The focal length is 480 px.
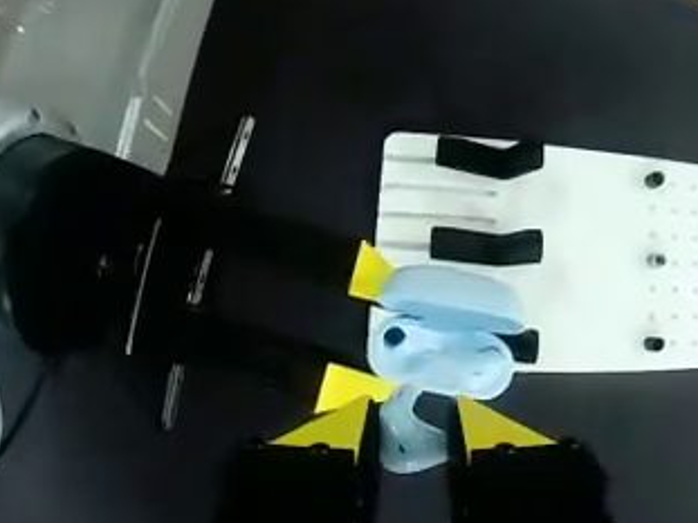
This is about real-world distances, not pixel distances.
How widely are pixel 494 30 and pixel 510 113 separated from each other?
7.5 cm

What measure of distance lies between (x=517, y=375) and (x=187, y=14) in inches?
14.17

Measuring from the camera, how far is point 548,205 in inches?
11.95

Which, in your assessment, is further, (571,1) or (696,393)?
(571,1)

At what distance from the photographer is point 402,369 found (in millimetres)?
157

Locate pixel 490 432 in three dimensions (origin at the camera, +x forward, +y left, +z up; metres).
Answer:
(0.093, -0.029, -0.037)

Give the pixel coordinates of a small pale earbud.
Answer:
(407, 438)

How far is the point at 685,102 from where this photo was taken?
0.988ft

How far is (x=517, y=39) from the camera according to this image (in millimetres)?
325

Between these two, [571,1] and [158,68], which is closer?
[158,68]

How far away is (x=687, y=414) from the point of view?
277mm

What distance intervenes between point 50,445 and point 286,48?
39.3 cm

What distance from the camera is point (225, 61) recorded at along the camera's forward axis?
35.4 centimetres

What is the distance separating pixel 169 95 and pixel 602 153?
32.5 cm

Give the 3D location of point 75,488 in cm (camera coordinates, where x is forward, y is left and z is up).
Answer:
(32.9, 24.6, -19.7)

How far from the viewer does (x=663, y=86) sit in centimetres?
30.5

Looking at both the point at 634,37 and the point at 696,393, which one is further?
the point at 634,37

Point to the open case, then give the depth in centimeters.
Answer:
(445, 324), 15.6 centimeters

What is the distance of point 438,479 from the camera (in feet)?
0.978
